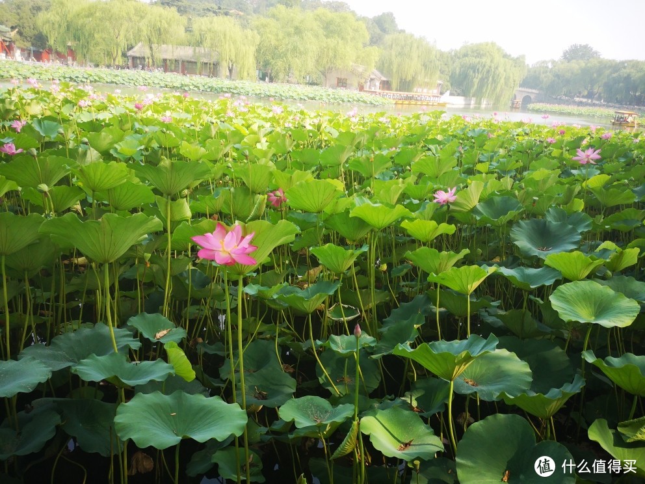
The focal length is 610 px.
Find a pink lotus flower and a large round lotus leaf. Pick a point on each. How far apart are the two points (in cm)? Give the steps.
Pink lotus flower: pixel (226, 246), depth: about 193.2 cm
Large round lotus leaf: pixel (177, 419), depth: about 192.6 cm
Offset in the image plane: about 56.6 cm
Depth offset = 193.2 - 192.6 = 0.6 cm
Distance = sqrt(offset in the image plane^2 + depth offset^2) = sqrt(56.6^2 + 0.6^2) = 56.6 cm
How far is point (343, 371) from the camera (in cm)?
205.3
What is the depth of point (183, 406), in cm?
193.0
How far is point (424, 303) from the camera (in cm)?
209.3
